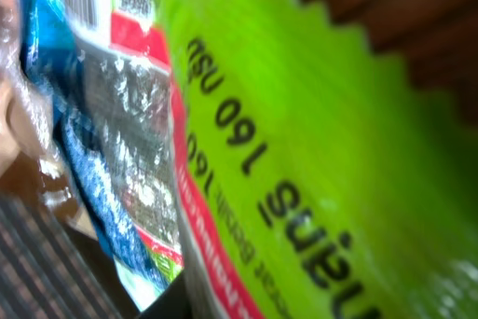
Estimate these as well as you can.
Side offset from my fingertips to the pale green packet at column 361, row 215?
2.0 centimeters to the right
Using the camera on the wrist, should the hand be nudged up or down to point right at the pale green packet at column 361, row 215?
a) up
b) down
a)
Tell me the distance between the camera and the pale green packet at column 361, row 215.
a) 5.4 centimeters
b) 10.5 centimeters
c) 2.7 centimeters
a)
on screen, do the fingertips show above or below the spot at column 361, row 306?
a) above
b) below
a)
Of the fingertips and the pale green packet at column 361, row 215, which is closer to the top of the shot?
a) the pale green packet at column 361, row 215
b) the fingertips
a)
